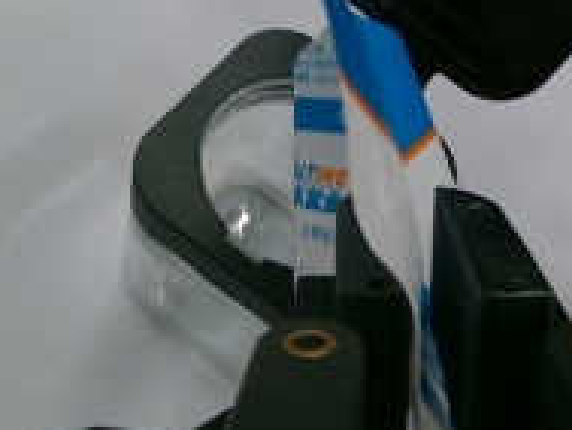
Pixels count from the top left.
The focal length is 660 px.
[request] The spot at pixel (491,289) vs the spot at pixel (89,398): is the first one nearer the camera?
[reply] yes
[request] Please tell me the depth of the spot at pixel (473,304) as seen from the camera. Answer in mm. Just the number.
[reply] 78
[request] Does the spot at pixel (479,83) sit beyond the 120 mm mark from the camera?
[reply] yes
[request] What's the range from the camera to the spot at pixel (352,295) (mm)? Just the number.
[reply] 81
[request] Find the distance between the spot at pixel (322,346) and the camera. Answer in mm. Just the number.
[reply] 73
[request] If I'm looking through this camera, how far away is the spot at pixel (43,237) (mm)? Just the number.
[reply] 232
